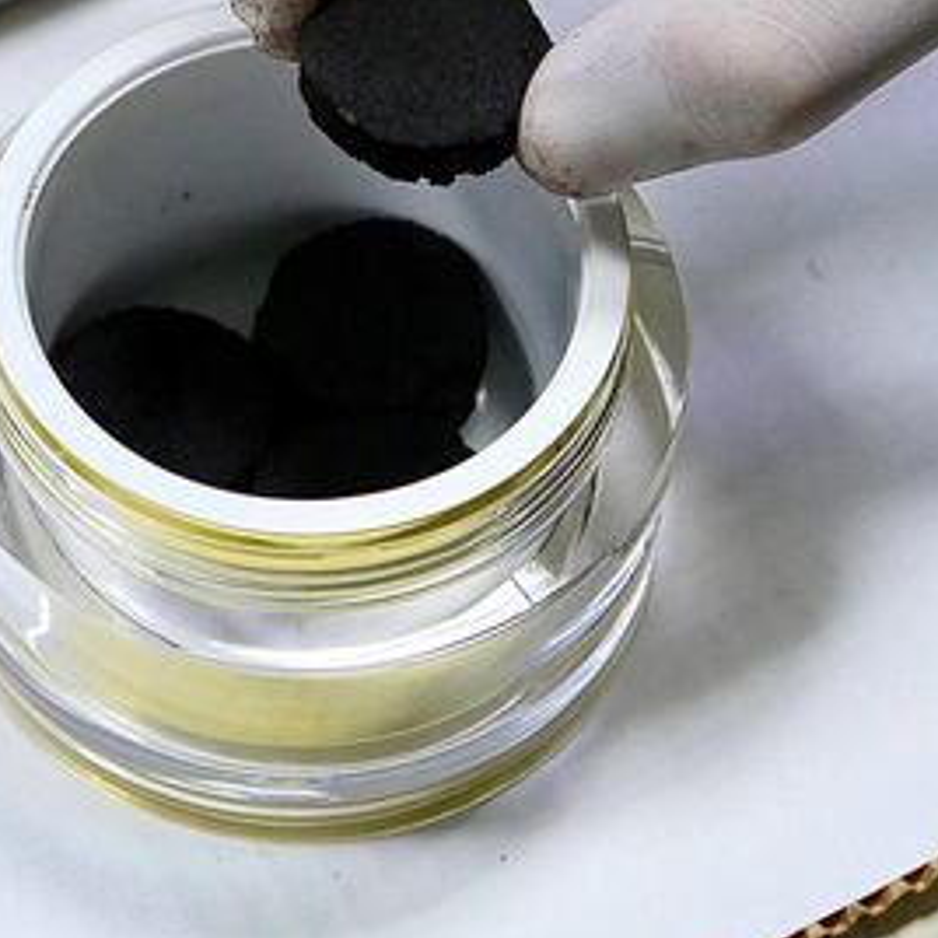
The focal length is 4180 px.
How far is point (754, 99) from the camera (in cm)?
48.4
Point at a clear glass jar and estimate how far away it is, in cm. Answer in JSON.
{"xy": [267, 582], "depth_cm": 47.5}
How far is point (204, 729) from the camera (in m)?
0.503
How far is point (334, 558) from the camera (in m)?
0.469
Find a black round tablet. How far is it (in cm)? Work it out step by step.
Pixel: (421, 68)
Edge pixels: (302, 68), (544, 57)
Span in pixels = sqrt((544 - 302)^2 + (68 - 57)^2) = 242 px
Real span: about 2.8 cm
Distance = focal length * real span / span in pixels = 4180 * 2.8 / 242 = 48.4 cm
